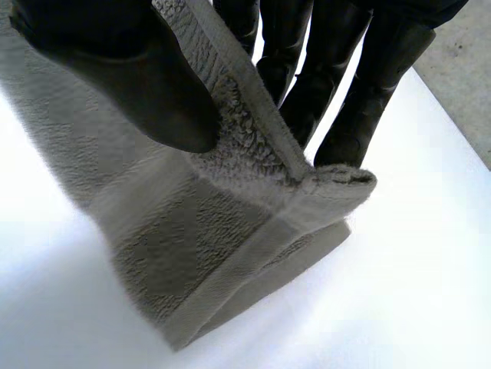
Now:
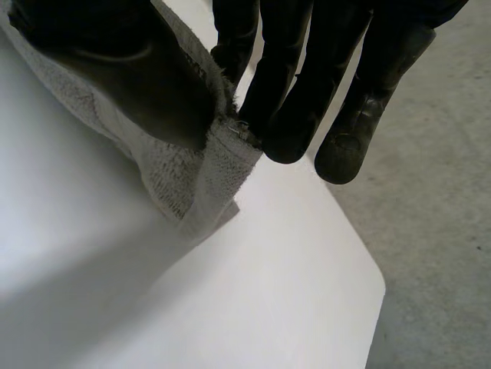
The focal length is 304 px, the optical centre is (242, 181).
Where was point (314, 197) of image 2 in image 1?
[456, 160]
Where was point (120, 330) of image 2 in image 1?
[219, 326]
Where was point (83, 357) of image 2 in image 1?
[173, 359]
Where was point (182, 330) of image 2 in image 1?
[296, 330]
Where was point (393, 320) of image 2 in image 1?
out of view
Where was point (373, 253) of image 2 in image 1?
out of view
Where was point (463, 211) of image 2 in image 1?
out of view
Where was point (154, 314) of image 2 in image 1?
[260, 308]
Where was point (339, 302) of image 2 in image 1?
out of view
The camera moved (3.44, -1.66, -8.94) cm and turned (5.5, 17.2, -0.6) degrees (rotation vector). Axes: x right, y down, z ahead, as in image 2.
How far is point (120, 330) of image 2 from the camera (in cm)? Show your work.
Same point in image 1: (219, 326)
Lens distortion: small
With the camera's turn undone = (219, 326) rotated by (-5.5, -17.2, 0.6) degrees = (116, 376)
Shift in y = 376 − 330 = 46 px
Pixels from centre = 376 − 181 = 195 px
Depth = (focal length × move down − pixels from centre × move ahead) / shift = (304 × (-1.66) − 195 × (-8.94)) / 46 = (-504.64 − (-1743.3)) / 46 = 1238.66 / 46 = 26.9 cm
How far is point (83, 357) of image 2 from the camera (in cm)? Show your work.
Same point in image 1: (173, 359)
Lens distortion: small
With the camera's turn undone = (173, 359) rotated by (-5.5, -17.2, 0.6) degrees = (55, 427)
Shift in y = 427 − 357 = 70 px
Pixels from centre = 427 − 181 = 246 px
Depth = (focal length × move down − pixels from centre × move ahead) / shift = (304 × (-1.66) − 246 × (-8.94)) / 70 = (-504.64 − (-2199.24)) / 70 = 1694.6 / 70 = 24.2 cm
